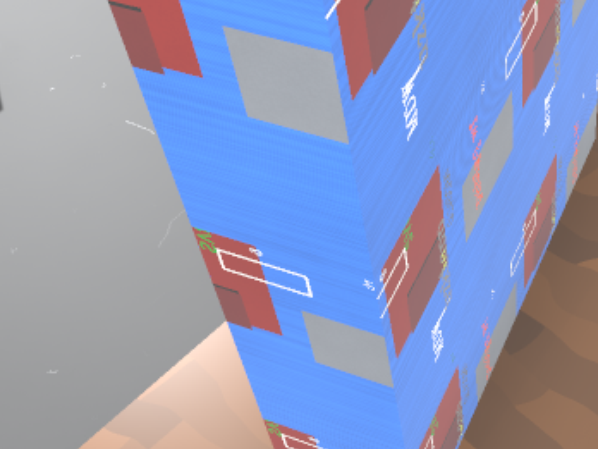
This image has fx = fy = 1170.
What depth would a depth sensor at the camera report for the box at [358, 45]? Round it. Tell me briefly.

Estimated at 0.25 m.

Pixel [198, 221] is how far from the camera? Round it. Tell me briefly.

Roughly 0.32 m.

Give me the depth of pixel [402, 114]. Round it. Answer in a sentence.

The depth is 0.28 m.

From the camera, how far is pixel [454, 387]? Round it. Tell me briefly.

Around 0.41 m.

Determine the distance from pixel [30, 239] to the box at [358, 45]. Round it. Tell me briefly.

Approximately 0.32 m.

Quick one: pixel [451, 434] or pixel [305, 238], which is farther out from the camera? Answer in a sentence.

Pixel [451, 434] is more distant.

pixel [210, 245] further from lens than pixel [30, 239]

No

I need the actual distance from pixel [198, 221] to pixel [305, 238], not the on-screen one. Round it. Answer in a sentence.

I'd say 0.03 m.

